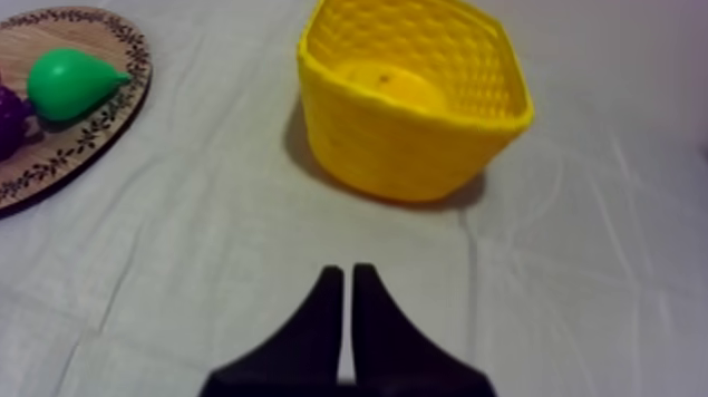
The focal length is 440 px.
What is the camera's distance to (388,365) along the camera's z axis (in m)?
0.08

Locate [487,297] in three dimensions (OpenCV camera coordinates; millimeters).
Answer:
(100, 74, 309)

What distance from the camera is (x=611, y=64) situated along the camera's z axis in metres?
0.56

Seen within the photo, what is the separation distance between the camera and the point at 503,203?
0.38m

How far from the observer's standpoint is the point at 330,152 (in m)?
0.32

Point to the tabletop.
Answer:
[201, 245]

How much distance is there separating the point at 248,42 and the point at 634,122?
1.873 ft

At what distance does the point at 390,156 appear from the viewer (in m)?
0.30

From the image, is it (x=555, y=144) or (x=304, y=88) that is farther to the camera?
(x=555, y=144)

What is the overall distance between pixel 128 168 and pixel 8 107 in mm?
119

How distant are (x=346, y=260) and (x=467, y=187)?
14.1cm

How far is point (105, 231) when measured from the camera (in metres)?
0.26

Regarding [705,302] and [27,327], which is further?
[705,302]

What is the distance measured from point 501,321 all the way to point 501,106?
182mm

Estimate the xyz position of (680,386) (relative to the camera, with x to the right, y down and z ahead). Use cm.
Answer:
(30.4, 17.6, 29.2)

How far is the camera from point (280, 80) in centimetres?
40.7

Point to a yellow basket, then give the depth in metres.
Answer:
[413, 156], 0.293 metres

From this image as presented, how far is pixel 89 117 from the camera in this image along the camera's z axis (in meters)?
0.31

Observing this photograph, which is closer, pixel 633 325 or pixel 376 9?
pixel 633 325
